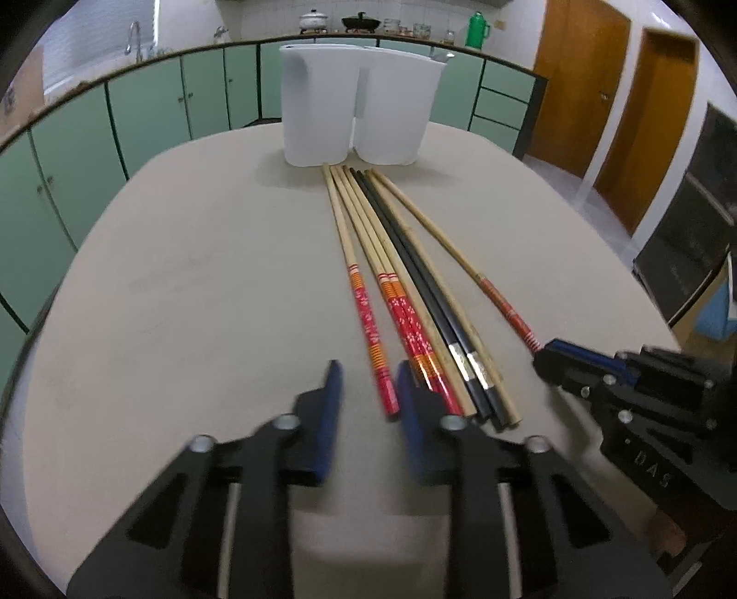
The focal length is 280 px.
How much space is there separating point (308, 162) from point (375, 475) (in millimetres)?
258

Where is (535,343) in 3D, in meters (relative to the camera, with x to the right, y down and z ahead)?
(0.094, 0.024, 0.142)

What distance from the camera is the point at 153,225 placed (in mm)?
185

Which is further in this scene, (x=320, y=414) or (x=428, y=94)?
(x=428, y=94)

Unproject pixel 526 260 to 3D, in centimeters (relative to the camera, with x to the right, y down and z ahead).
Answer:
(12.1, -3.2, 19.4)

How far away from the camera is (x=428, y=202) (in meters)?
0.23

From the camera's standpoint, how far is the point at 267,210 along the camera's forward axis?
0.20m

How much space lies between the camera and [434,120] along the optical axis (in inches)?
66.76

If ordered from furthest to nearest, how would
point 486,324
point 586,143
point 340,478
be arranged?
point 586,143, point 486,324, point 340,478

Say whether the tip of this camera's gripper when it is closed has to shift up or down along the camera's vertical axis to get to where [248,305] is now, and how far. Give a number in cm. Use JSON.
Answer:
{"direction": "up", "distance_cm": 3.3}

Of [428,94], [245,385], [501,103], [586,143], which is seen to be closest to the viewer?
[245,385]

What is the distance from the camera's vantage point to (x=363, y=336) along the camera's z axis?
140 mm

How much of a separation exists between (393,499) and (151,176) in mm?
391

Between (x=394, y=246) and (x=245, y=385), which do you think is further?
(x=394, y=246)

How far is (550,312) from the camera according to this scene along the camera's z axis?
162 millimetres

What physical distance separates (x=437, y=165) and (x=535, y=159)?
100.04 inches

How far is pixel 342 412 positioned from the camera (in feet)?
0.38

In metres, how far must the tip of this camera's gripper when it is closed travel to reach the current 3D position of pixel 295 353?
0.04

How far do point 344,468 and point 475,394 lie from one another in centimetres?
6.7

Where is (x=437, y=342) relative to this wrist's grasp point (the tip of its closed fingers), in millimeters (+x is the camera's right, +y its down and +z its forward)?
(34, -15, 7)

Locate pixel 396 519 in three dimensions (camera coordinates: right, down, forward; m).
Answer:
(0.010, 0.085, 0.087)

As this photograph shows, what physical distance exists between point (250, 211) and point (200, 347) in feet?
0.39

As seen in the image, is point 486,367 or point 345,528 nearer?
point 345,528

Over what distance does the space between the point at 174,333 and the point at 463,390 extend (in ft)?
0.50

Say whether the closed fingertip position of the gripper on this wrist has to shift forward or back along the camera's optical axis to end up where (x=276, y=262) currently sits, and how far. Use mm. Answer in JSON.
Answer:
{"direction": "forward", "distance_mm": 36}

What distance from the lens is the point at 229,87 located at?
133.9 centimetres

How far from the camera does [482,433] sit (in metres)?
0.07
